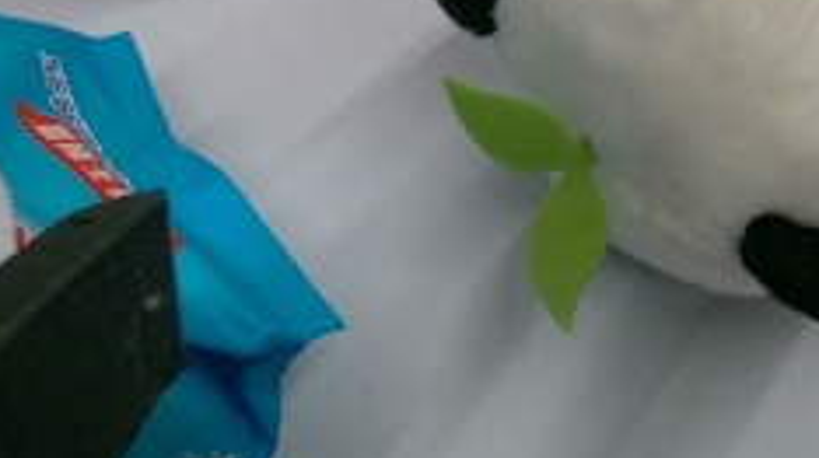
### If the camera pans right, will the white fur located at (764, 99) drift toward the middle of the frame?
yes

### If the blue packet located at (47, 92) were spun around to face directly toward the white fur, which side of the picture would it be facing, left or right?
right

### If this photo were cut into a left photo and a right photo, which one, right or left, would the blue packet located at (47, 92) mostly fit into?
left

